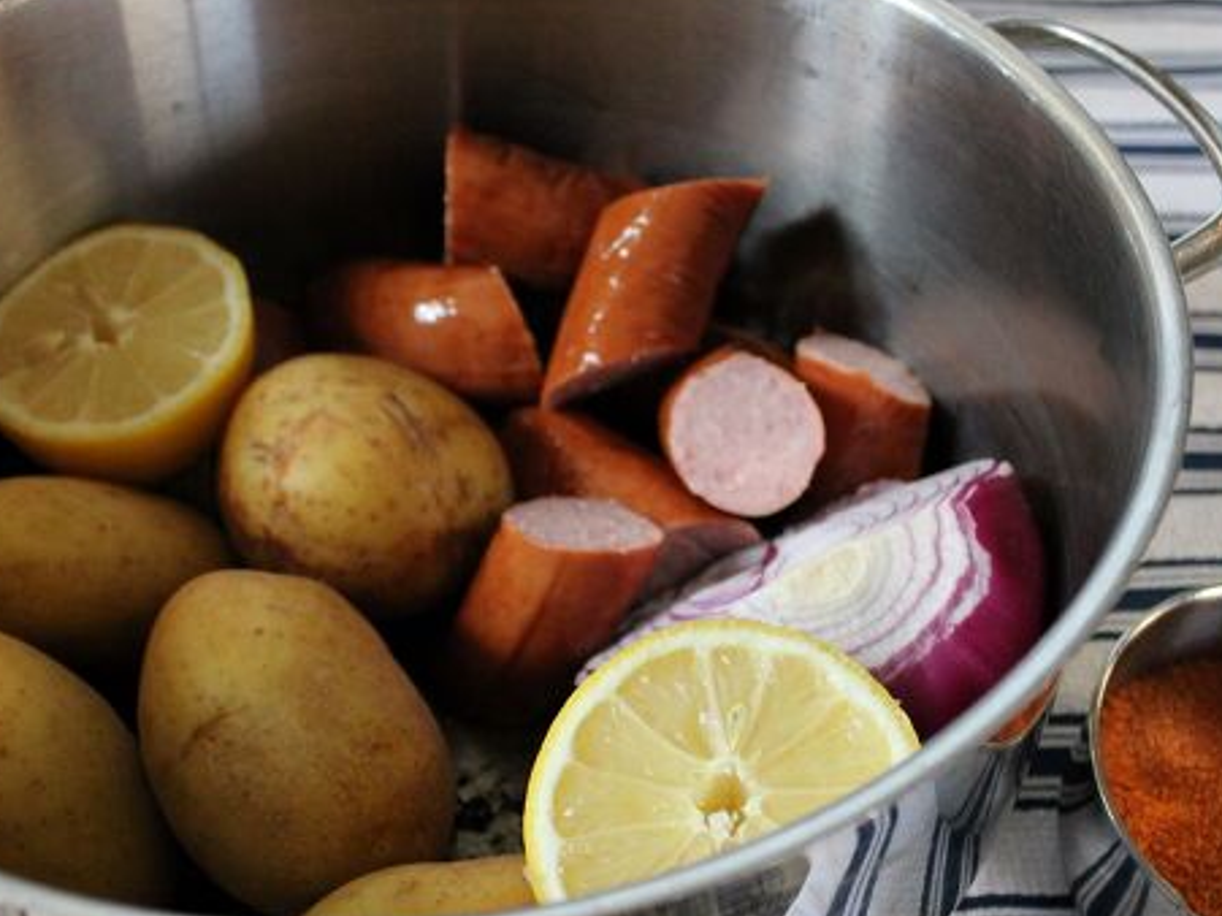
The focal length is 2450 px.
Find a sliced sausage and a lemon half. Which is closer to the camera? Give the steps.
Sliced sausage: pixel (619, 481), depth ≈ 45.7 cm
Lemon half: pixel (700, 752), depth ≈ 38.2 cm
Depths: 38.2 < 45.7
Closer: lemon half
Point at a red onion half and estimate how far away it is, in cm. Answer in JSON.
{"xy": [895, 586], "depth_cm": 42.1}
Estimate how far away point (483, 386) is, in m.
0.473
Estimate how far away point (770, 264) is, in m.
0.494
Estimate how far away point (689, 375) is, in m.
0.464
